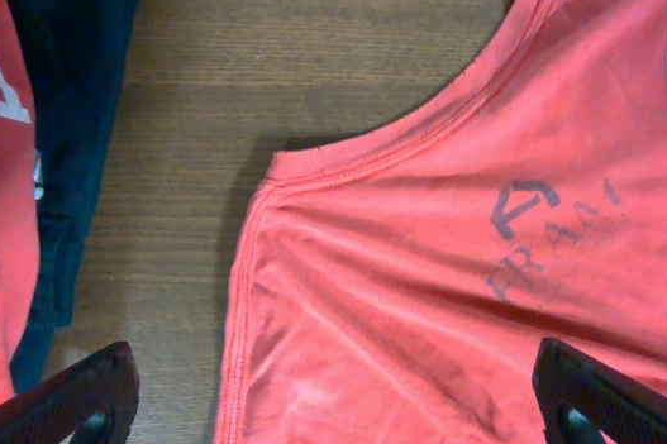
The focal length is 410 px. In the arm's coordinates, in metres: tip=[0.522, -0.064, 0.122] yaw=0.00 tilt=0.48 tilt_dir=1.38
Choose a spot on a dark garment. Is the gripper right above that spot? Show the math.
Dark garment: pixel (72, 20)
Spot straight below the gripper: (313, 283)
Gap right in the image ≈ -0.103 m
Gap up in the image ≈ 0.116 m
Image right, in the arm's axes = (cos(yaw), sin(yaw)) = (cos(0.00), sin(0.00)) = (1.000, 0.000)
Image up, in the arm's axes = (-sin(yaw), cos(yaw)) = (0.000, 1.000)
Move = gap right × image right + gap up × image up = -0.103 × (1.000, 0.000) + 0.116 × (0.000, 1.000) = (-0.103, 0.116) m
New position = tip + move = (0.522, -0.064) + (-0.103, 0.116) = (0.419, 0.052) m
Length of the move = √((-0.103)² + 0.116²) = 0.155 m
Lined up (within 0.02 m)? 0.155 ≥ 0.02, so no
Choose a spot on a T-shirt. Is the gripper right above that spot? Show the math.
T-shirt: pixel (522, 218)
Spot straight below the gripper: (313, 283)
Gap right in the image ≈ 0.118 m
Gap up in the image ≈ 0.037 m
Image right, in the arm's axes = (cos(yaw), sin(yaw)) = (cos(0.00), sin(0.00)) = (1.000, 0.000)
Image up, in the arm's axes = (-sin(yaw), cos(yaw)) = (0.000, 1.000)
Move = gap right × image right + gap up × image up = 0.118 × (1.000, 0.000) + 0.037 × (0.000, 1.000) = (0.118, 0.037) m
New position = tip + move = (0.522, -0.064) + (0.118, 0.037) = (0.640, -0.027) m
Length of the move = √(0.118² + 0.037²) = 0.124 m
Lined up (within 0.02 m)? 0.124 ≥ 0.02, so no
